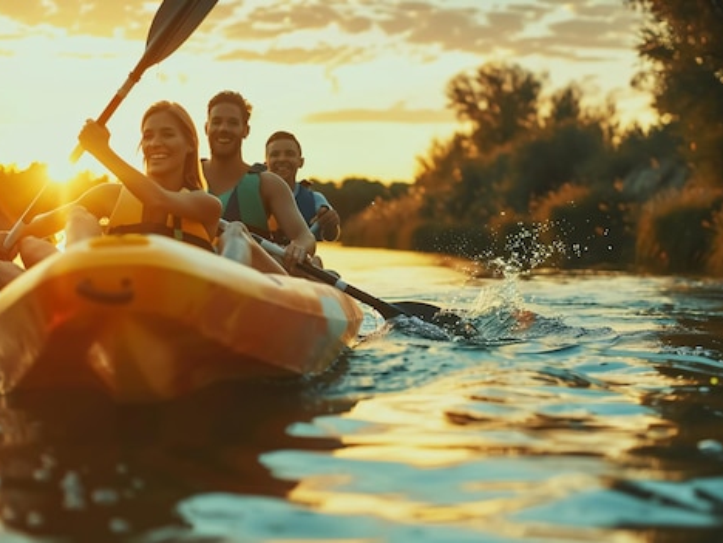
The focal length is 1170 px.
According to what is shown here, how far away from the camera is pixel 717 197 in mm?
15749

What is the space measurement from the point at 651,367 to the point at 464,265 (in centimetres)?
1531

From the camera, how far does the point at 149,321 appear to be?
11.5ft

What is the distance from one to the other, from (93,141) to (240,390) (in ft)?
4.12

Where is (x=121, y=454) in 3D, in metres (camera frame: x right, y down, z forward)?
(-0.64, 0.49, 3.15)

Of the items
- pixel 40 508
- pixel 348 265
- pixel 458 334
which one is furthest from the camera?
pixel 348 265

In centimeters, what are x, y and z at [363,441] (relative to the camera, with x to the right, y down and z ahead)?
(1, 49, 338)

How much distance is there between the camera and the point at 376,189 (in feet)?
180

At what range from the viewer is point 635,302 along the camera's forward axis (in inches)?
377

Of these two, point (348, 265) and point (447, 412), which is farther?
point (348, 265)

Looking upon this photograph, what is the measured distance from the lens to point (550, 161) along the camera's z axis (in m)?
29.8

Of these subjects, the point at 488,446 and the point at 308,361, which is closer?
the point at 488,446

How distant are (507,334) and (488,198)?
24564 mm

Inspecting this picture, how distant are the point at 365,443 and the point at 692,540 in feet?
3.93

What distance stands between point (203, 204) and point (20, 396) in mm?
1123

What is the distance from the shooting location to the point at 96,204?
510cm

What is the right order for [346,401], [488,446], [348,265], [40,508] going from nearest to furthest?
[40,508], [488,446], [346,401], [348,265]

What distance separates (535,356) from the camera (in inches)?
212

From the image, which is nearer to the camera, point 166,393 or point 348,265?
point 166,393

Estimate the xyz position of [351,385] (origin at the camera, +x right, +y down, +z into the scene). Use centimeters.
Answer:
(-4, 44, 445)

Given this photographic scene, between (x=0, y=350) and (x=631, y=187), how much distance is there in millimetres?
22454

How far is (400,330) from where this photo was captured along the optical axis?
22.0 feet

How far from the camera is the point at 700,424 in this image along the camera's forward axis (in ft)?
12.0
